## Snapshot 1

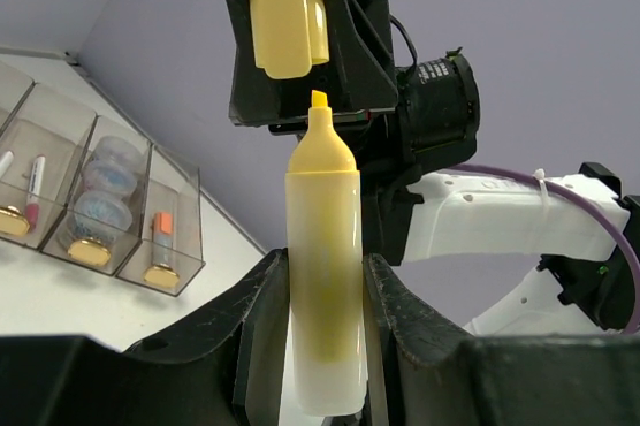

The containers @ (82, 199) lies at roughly 48.9 cm from the camera.
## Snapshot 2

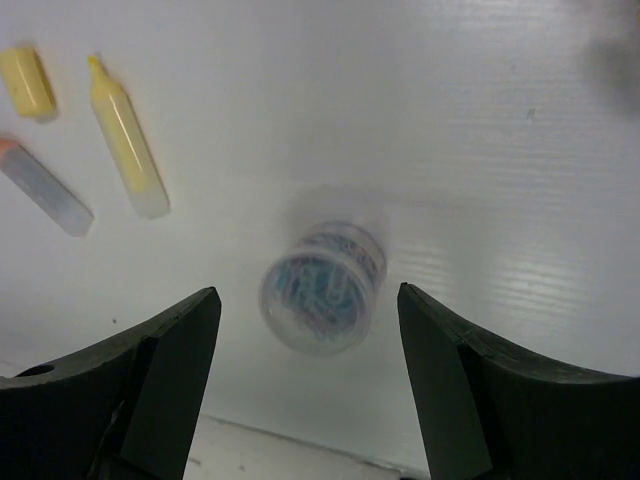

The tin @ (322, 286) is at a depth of 20.2 cm.
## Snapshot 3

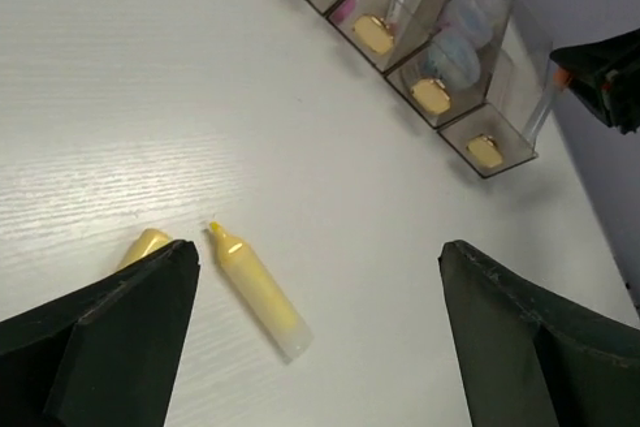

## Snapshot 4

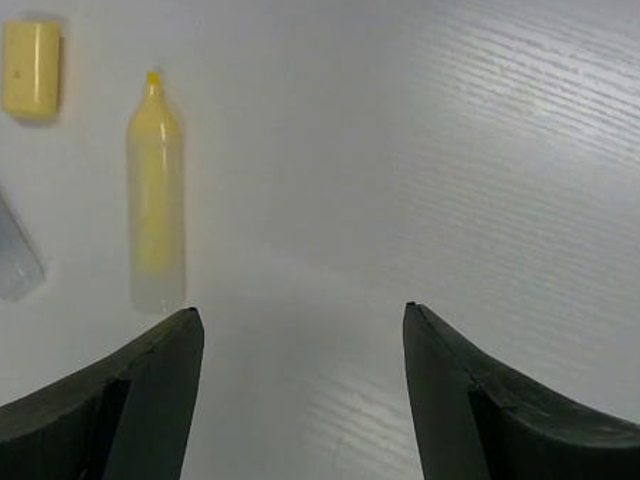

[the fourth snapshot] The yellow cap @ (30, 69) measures 2.4 cm across.
